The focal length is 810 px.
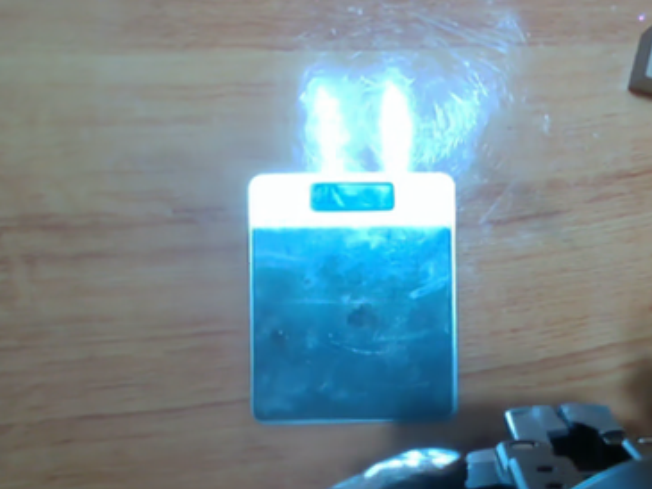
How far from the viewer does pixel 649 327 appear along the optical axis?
40.9 cm

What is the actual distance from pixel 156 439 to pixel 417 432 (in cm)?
13.4

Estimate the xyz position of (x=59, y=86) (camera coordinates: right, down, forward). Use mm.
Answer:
(-136, -81, 437)

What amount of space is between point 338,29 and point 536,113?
0.370ft

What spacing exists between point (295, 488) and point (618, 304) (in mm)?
193

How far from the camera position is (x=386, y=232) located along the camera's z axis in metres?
0.412

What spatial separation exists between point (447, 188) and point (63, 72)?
20.7 centimetres

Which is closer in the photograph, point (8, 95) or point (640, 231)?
point (640, 231)

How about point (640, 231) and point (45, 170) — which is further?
point (45, 170)

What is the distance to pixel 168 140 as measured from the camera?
1.418 feet

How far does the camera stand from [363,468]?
418mm

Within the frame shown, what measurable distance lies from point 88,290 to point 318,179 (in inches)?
5.18

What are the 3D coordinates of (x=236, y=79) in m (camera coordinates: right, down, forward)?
(-0.046, -0.086, 0.430)

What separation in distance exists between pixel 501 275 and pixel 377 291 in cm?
6.6

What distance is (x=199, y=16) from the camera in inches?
17.01

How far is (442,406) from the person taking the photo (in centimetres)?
41.2

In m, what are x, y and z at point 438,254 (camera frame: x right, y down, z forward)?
(0.057, 0.005, 0.410)

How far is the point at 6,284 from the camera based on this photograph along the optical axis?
437mm

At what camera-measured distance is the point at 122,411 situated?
431 millimetres

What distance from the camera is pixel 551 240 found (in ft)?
1.359
